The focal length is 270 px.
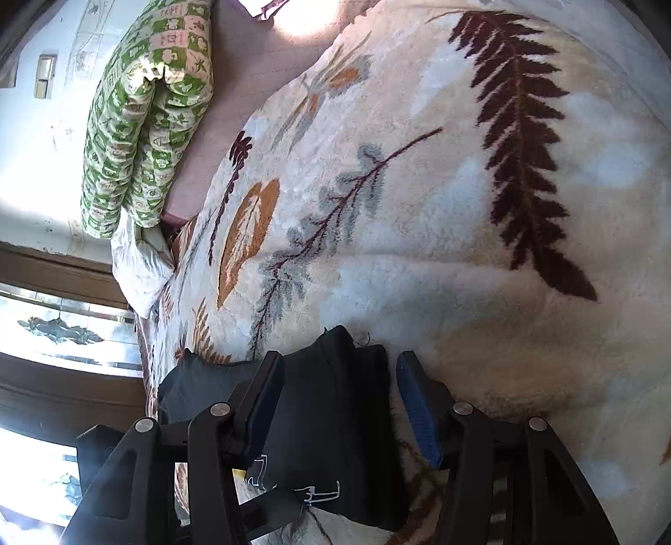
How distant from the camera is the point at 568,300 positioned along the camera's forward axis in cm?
6.8

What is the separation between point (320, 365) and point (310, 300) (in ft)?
0.19

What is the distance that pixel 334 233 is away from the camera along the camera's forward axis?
171 millimetres

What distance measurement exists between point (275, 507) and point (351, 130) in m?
0.23

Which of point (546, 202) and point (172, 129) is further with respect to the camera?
point (172, 129)

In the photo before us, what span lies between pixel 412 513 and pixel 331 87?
33.7 centimetres

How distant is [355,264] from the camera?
0.14m

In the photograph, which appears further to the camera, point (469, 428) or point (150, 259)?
point (150, 259)

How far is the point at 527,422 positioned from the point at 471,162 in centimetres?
11.2

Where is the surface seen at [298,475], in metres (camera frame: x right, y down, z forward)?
(-0.022, 0.116, 0.122)

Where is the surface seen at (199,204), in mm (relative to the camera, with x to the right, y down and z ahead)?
(-307, -158, 544)

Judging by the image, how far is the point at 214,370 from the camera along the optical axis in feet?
0.82

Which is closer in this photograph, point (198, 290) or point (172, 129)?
point (172, 129)

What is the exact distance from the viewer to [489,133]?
0.10m

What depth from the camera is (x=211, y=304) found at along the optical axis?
33.7 cm

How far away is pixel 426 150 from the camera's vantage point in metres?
0.13

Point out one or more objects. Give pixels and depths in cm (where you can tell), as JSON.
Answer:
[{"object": "green patterned quilt", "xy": [151, 105]}, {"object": "blanket", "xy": [418, 205], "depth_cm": 12.8}]

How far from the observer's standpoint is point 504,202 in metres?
0.10
